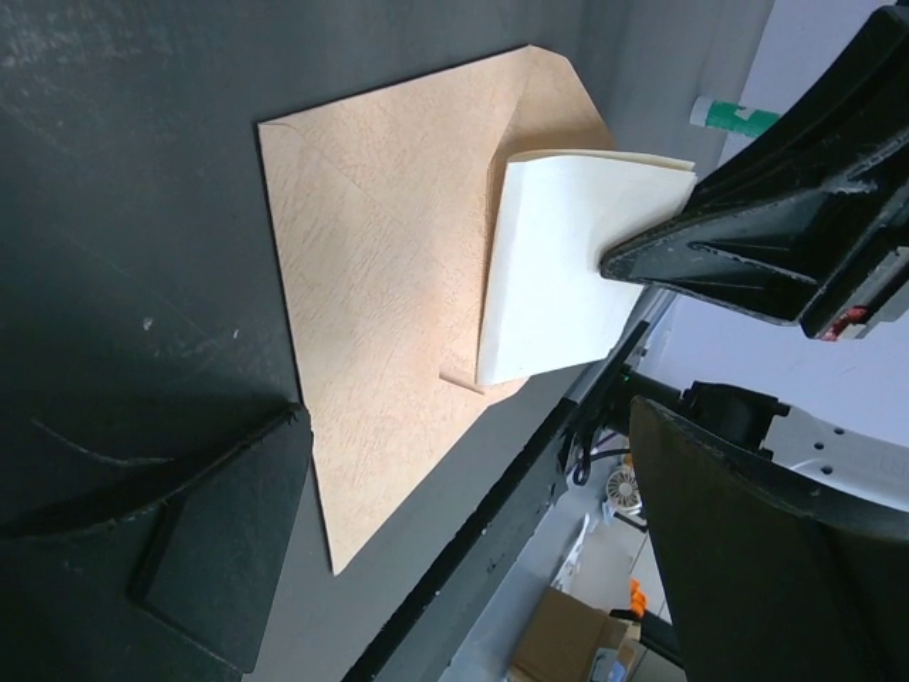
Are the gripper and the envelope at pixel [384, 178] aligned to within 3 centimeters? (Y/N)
N
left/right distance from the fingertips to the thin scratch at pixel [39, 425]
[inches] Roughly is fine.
left by 3 inches
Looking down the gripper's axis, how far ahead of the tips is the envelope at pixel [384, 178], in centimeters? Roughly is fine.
4 centimeters
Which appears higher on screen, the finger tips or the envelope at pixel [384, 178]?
the envelope at pixel [384, 178]
